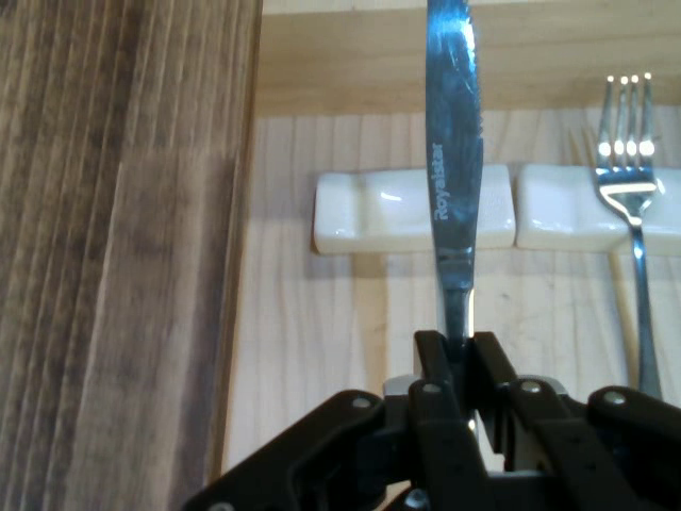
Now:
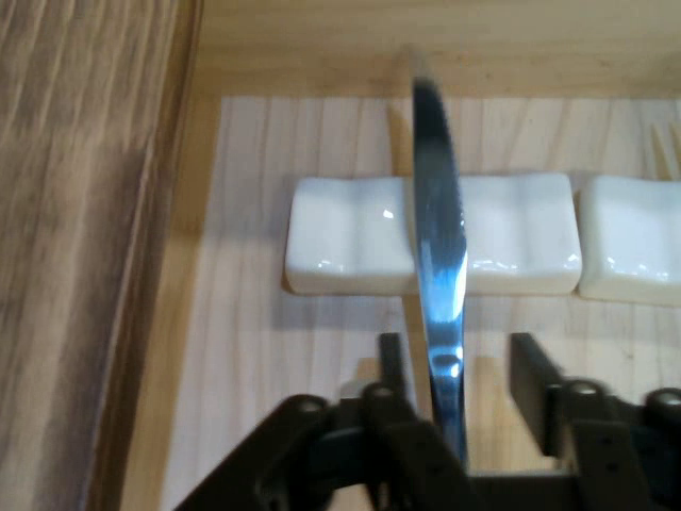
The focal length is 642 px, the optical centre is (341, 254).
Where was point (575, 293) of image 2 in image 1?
[514, 245]
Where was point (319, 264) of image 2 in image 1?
[337, 232]
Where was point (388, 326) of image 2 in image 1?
[387, 274]
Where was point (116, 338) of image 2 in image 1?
[228, 264]
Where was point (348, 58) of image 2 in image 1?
[351, 88]
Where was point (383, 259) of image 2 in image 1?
[380, 226]
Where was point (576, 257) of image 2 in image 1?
[511, 220]
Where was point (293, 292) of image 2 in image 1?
[318, 253]
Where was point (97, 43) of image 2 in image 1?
[200, 95]
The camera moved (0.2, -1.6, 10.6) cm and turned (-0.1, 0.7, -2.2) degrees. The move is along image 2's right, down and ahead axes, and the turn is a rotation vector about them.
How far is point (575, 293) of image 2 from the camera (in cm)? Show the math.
Match in image 1: (514, 245)
Lens distortion: small
Corrected for the turn = (514, 245) rotated by (0.1, -0.7, 2.2) degrees = (506, 250)
Shift in x = 506 - 575 = -69 px
Pixels from centre = 506 - 341 = 165 px
Depth = (focal length · move right - pixels from centre · move ahead) / shift = (642 · 0.2 - 165 · 10.6) / (-69) = (128.4 - 1749) / (-69) = -1620.6 / (-69) = 23.5 cm
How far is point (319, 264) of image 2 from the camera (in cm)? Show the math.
Match in image 1: (337, 232)
Lens distortion: small
Corrected for the turn = (337, 232) rotated by (0.1, -0.7, 2.2) degrees = (330, 231)
Shift in y = 231 - 264 = -33 px
Pixels from centre = 231 - 254 = -23 px
Depth = (focal length · move down - pixels from centre · move ahead) / shift = (642 · (-1.6) - (-23) · 10.6) / (-33) = (-1027.2 - (-243.8)) / (-33) = -783.4 / (-33) = 23.7 cm
